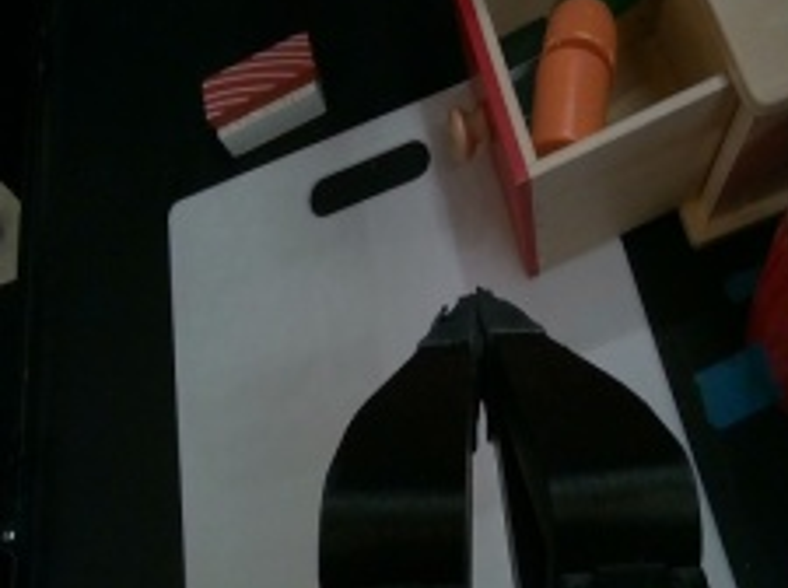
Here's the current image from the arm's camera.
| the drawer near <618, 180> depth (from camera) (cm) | 27 |
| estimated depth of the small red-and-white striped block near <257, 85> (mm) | 361 |
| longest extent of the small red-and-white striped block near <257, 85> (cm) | 7 |
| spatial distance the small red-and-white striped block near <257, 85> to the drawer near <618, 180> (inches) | 9 |
